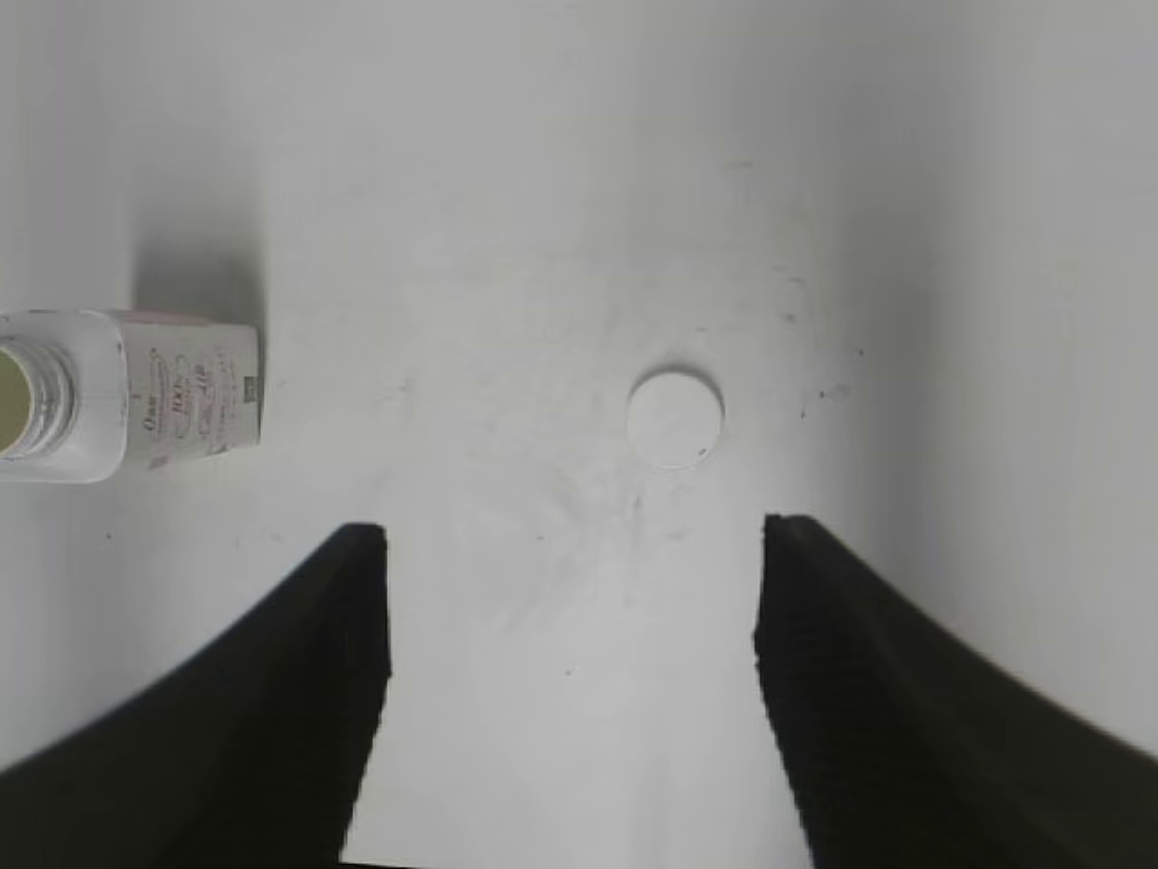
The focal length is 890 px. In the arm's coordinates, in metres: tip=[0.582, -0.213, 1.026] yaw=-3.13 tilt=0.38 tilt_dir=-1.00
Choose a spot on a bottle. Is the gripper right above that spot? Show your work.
Bottle: pixel (105, 390)
Where the gripper would land: (686, 406)
Offset right in the image ≈ -0.181 m
Offset up in the image ≈ 0.011 m
Image right, in the arm's axes = (cos(yaw), sin(yaw)) = (cos(-3.13), sin(-3.13)) = (-1.000, -0.012)
Image up, in the arm's axes = (-sin(yaw), cos(yaw)) = (0.012, -1.000)
Move = offset right × image right + offset up × image up = -0.181 × (-1.000, -0.012) + 0.011 × (0.012, -1.000) = (0.181, -0.009) m
Target = tip + move = (0.582, -0.213) + (0.181, -0.009) = (0.763, -0.222) m
Distance to move = √(0.181² + (-0.009)²) = 0.181 m
Lined up (within 0.02 m)? 0.181 ≥ 0.02, so no
